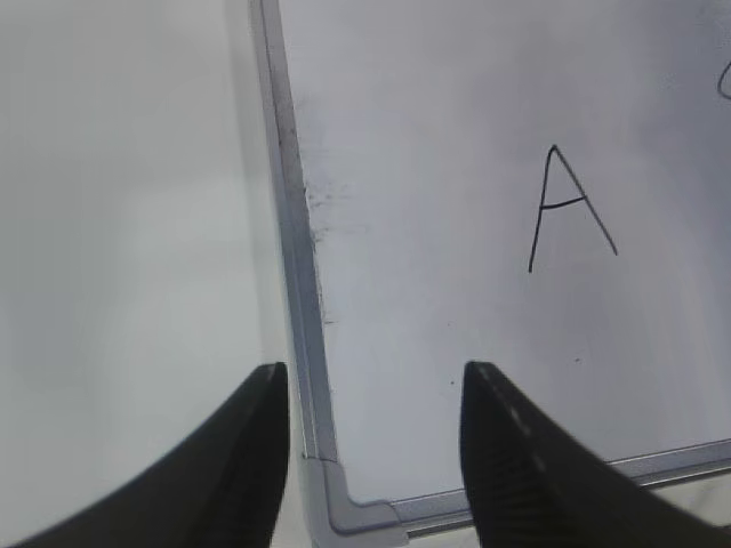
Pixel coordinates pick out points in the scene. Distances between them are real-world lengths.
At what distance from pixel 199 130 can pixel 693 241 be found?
31.3cm

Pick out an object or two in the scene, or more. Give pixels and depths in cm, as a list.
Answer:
- pale tabletop [126,228]: 31.2 cm

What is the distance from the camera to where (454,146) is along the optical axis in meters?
0.348

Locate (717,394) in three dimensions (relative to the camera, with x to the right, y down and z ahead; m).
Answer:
(0.208, 0.082, 0.335)

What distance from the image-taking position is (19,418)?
282 mm

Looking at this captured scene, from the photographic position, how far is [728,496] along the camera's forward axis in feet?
1.056

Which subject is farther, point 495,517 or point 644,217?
point 644,217

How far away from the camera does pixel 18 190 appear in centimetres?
30.9

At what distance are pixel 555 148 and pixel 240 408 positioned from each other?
314 mm

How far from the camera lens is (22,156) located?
31.4cm

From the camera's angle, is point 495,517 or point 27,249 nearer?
point 495,517

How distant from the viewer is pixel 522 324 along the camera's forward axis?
327mm

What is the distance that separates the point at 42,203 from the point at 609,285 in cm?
32.8

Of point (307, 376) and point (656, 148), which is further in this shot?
point (656, 148)

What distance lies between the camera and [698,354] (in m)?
0.339

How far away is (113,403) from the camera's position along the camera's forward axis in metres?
0.290

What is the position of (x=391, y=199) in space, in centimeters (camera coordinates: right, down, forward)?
(1.5, -3.3, 33.4)

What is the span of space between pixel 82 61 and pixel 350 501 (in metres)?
0.291
